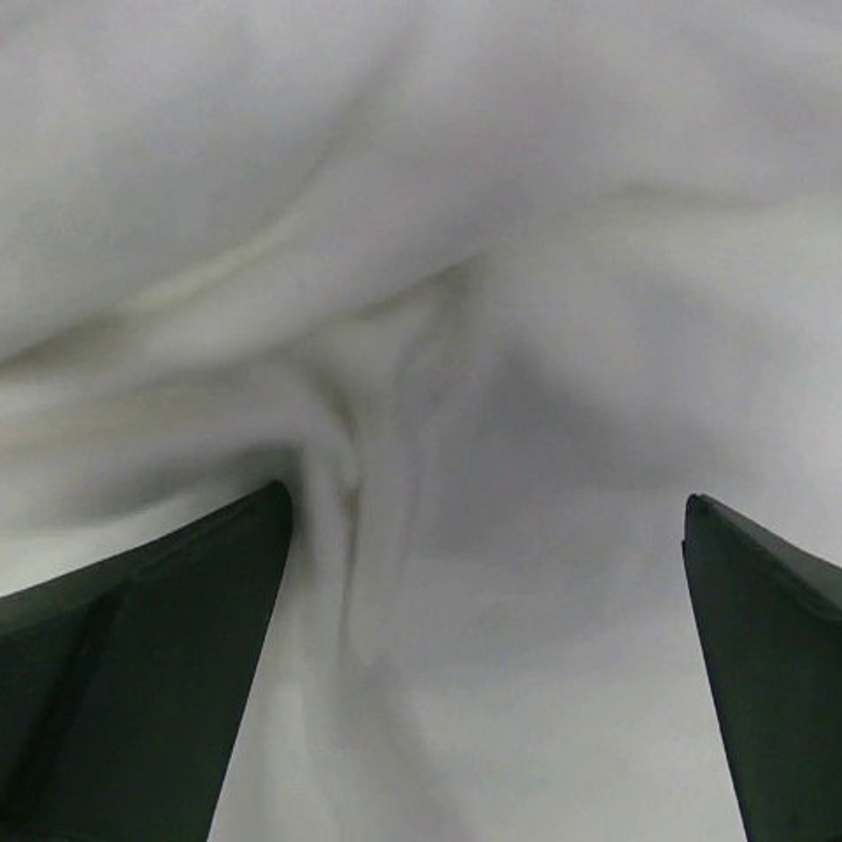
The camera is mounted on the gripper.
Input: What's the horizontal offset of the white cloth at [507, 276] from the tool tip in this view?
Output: 0.5cm to the right
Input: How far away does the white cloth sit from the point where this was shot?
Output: 15.0cm
